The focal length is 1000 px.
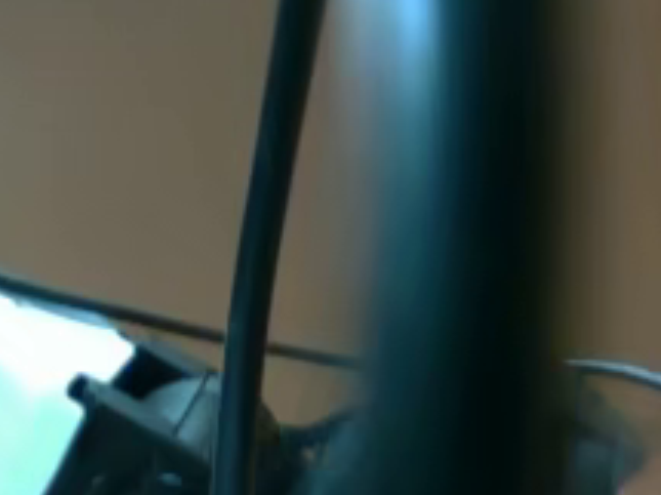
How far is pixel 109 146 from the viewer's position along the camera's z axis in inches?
35.55

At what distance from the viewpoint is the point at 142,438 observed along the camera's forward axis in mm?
274

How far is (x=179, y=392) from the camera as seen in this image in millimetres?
304

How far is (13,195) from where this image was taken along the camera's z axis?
2.993 ft

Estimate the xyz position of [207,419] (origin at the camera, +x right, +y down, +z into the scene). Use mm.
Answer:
(-37, 51, 291)

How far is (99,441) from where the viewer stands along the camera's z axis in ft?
0.901

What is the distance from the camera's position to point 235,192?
0.902m

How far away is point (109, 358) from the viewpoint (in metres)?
0.298

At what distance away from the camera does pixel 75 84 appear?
0.898 m

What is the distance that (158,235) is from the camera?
0.910 m
